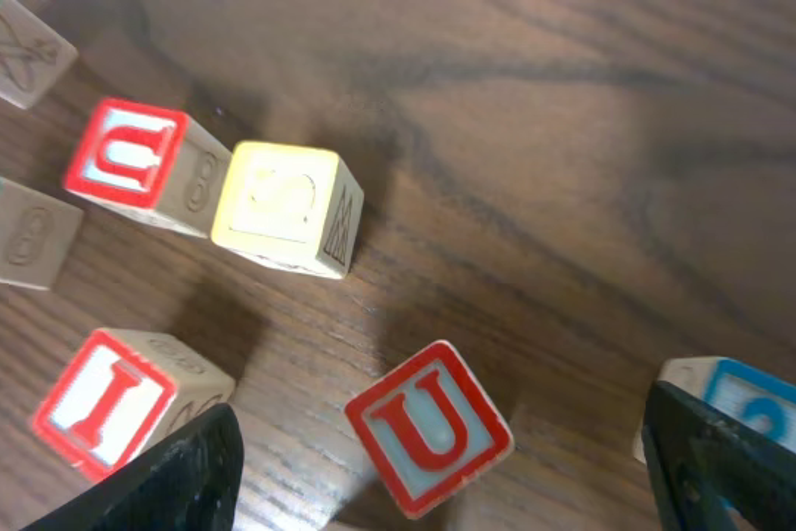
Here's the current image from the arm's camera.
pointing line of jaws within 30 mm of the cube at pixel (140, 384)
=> no
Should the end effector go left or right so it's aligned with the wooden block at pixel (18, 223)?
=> Going by the photo, left.
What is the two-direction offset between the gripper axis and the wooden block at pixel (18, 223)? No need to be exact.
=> Move 126 mm to the left and 22 mm up.
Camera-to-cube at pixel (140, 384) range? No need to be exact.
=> 120 mm from the camera.
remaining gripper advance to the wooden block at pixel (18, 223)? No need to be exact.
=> The wooden block at pixel (18, 223): 64 mm.
